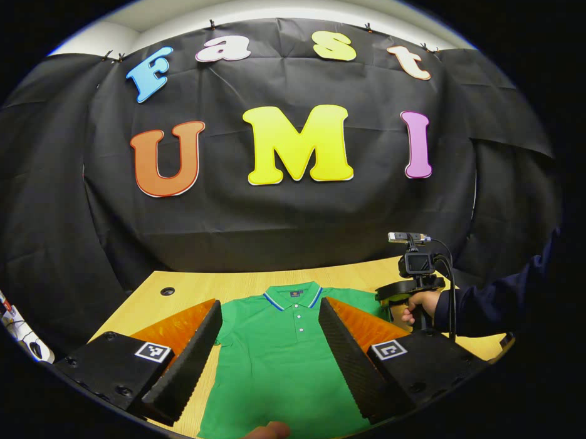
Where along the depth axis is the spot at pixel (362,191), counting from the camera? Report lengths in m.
0.661 metres

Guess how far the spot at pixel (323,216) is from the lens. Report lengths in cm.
66.4 centimetres

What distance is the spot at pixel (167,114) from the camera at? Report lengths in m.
0.536 metres

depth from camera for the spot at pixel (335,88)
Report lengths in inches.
22.7 inches

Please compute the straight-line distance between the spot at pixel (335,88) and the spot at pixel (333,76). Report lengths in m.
0.074 metres

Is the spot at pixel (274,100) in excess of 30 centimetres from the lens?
yes

